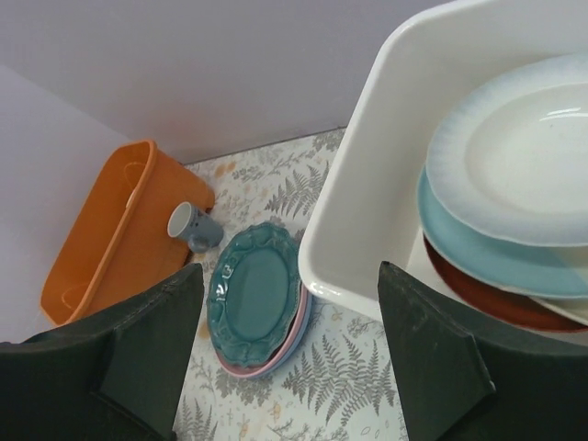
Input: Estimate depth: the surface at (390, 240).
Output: Depth: 37.5 centimeters.
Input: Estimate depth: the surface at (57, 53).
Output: Depth: 63.9 centimeters.
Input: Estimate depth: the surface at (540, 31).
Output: Depth: 28.8 centimeters.
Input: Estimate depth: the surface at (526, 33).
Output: Depth: 29.4 centimeters.
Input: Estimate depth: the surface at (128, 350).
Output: Depth: 8.2 centimeters.
